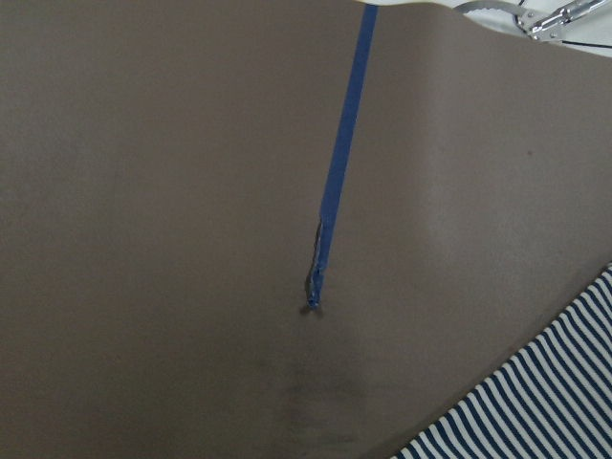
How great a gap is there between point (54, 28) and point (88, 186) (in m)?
0.12

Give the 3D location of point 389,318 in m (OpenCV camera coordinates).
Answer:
(0.038, 0.040, 0.203)

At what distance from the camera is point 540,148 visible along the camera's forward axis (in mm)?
256

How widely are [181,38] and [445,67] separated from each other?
16.6 cm

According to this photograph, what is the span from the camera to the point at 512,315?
20.9 centimetres

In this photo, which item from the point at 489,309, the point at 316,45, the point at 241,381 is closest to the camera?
the point at 241,381

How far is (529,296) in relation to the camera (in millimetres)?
213

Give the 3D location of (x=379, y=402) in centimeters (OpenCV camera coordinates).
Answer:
(3.0, 7.1, 18.6)

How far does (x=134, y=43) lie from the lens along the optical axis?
10.66 inches

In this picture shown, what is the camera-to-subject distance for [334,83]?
0.27m

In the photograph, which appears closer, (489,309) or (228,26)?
(489,309)

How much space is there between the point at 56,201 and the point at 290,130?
0.12 m

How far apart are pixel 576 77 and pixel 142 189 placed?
275 mm

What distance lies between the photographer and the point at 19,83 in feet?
0.82

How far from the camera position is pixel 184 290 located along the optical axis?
20.2 centimetres

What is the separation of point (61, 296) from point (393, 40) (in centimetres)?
24.3

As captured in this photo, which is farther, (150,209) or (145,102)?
(145,102)

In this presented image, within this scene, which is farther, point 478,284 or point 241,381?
point 478,284

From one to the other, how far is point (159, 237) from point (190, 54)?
0.406 ft

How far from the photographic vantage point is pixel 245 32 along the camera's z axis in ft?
0.93

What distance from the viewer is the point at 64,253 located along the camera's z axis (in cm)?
20.6

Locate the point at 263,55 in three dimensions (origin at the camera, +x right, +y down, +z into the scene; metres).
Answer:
(-0.026, -0.108, 0.273)

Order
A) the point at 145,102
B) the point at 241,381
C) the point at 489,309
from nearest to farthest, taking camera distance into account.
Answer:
the point at 241,381
the point at 489,309
the point at 145,102
